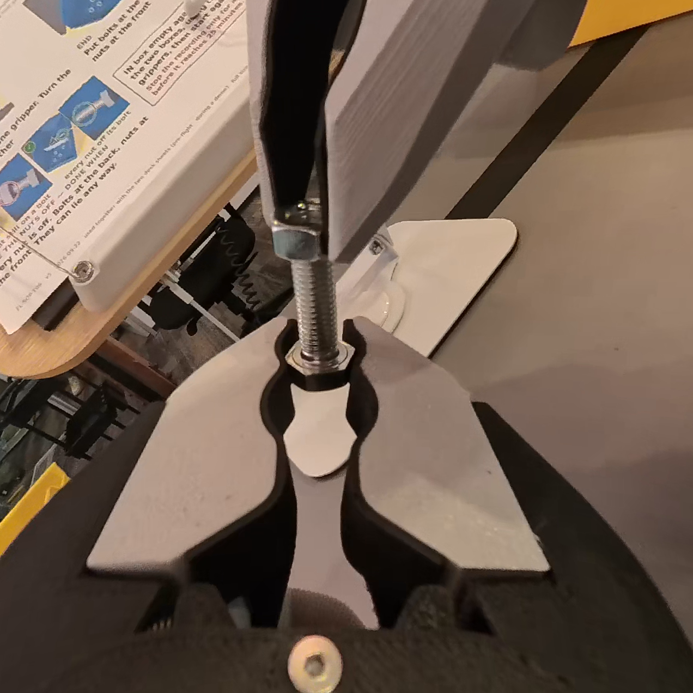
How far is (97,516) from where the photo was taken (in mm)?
66

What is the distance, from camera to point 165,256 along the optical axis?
0.229m

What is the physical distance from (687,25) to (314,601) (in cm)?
45.6

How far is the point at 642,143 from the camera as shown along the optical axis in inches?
11.39

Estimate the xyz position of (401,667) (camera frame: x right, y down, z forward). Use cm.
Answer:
(0.6, 3.6, 4.8)

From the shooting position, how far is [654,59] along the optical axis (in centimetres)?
33.6

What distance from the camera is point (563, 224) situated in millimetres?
289

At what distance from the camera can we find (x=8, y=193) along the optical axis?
24.4 centimetres

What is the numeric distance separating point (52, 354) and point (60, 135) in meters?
0.131

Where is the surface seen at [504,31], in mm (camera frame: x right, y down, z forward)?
(22, -45, 67)

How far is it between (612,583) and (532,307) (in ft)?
0.715

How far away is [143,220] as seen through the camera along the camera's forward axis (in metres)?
0.210

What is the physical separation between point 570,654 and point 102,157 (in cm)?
28.9

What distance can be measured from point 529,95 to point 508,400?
33.2 centimetres

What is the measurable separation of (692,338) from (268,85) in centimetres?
20.0

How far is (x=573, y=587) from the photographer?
0.202ft

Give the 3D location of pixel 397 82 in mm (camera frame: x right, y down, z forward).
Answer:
(7, -39, 68)

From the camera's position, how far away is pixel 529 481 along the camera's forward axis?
0.077m
